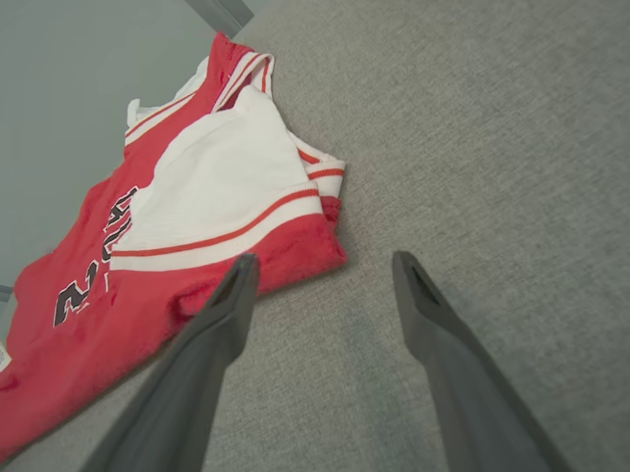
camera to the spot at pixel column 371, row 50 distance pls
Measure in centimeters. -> Depth: 17.9 centimeters.
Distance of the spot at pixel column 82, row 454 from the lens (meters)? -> Close to 0.204 meters.
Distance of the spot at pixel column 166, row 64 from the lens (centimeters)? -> Depth: 63.7 centimeters.
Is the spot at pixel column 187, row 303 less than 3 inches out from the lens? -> No
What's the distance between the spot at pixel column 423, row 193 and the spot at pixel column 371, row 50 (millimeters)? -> My estimate is 98 millimeters.
